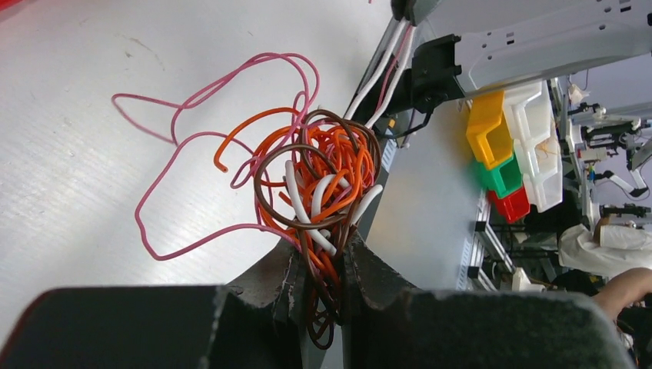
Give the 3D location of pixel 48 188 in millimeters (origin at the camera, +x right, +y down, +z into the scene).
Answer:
(-204, 1, 237)

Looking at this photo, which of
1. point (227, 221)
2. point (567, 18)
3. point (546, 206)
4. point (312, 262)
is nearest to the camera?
point (312, 262)

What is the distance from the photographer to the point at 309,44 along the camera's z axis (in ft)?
1.48

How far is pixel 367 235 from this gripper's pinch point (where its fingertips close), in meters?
0.37

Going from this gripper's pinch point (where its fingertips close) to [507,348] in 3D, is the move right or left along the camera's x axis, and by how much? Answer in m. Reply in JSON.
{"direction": "right", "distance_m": 0.018}

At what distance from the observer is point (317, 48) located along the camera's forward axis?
1.512 feet

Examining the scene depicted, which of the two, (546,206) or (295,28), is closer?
(295,28)

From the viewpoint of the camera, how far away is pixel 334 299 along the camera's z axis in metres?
0.11

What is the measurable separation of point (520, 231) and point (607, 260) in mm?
762

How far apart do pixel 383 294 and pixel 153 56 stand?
1.051 ft

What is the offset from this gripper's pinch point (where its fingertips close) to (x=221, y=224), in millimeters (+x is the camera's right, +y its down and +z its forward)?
(-108, 18, 184)

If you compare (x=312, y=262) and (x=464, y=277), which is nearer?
(x=312, y=262)

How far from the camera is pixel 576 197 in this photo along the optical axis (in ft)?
9.11

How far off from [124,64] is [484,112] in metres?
0.75

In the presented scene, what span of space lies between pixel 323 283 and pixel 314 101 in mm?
366

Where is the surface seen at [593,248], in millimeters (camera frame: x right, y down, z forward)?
(2080, 485, 2605)

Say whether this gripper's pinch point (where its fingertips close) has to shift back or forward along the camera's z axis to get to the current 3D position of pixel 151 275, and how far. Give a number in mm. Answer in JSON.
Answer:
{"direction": "forward", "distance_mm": 132}

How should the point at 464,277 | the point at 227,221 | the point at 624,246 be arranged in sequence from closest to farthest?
the point at 227,221
the point at 464,277
the point at 624,246

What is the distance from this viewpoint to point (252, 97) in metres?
0.38

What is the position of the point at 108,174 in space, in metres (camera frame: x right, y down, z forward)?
(-0.179, -0.010, 0.265)

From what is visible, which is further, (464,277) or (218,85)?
(464,277)

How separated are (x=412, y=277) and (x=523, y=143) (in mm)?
468

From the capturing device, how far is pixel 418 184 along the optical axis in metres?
0.64

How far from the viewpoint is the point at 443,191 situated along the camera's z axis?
0.72m

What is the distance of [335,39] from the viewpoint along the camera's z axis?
0.49 meters

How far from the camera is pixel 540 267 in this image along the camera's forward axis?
349.8cm

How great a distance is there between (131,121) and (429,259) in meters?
0.55
